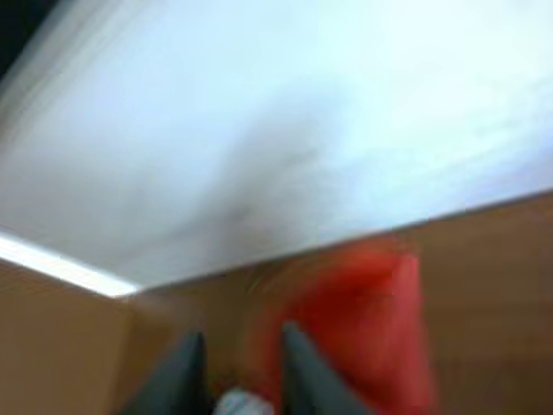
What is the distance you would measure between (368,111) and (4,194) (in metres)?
0.464

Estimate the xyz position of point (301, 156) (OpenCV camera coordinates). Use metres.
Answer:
(0.023, -0.049, 0.360)

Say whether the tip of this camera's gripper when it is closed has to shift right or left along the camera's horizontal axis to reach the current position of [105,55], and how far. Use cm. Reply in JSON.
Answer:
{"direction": "left", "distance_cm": 12.3}

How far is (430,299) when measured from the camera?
1.310 feet

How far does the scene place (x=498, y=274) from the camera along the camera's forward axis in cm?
37.2

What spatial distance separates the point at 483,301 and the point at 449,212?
0.104 meters

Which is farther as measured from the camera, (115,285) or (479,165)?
(115,285)

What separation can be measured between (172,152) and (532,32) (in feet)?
0.972

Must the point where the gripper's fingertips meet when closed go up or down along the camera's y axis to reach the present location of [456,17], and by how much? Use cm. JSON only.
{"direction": "up", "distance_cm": 14.9}

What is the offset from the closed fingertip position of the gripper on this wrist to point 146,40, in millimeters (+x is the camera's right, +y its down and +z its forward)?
(-85, -155, 168)

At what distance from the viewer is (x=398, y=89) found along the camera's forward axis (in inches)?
11.23

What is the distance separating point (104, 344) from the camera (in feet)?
2.211

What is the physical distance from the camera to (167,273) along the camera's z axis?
2.168ft

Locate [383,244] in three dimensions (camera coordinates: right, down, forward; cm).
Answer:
(12.7, 4.5, 46.4)

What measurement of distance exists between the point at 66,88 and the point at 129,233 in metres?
0.269

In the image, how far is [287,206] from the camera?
442 mm

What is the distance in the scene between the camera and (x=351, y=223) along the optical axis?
1.523 feet

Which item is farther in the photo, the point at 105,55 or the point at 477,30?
the point at 105,55

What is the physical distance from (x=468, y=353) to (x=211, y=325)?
360 mm

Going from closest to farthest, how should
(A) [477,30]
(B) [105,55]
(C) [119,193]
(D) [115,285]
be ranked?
(A) [477,30] → (B) [105,55] → (C) [119,193] → (D) [115,285]

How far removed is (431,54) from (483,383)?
0.914ft

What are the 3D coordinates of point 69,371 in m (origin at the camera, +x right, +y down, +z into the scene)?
(-0.359, 0.285, 0.615)

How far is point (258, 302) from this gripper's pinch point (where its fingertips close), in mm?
458

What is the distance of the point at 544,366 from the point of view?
32.1 cm

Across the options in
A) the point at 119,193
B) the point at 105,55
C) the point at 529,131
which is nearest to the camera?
the point at 105,55

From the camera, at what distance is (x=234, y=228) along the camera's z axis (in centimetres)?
50.0

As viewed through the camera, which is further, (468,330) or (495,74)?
(468,330)
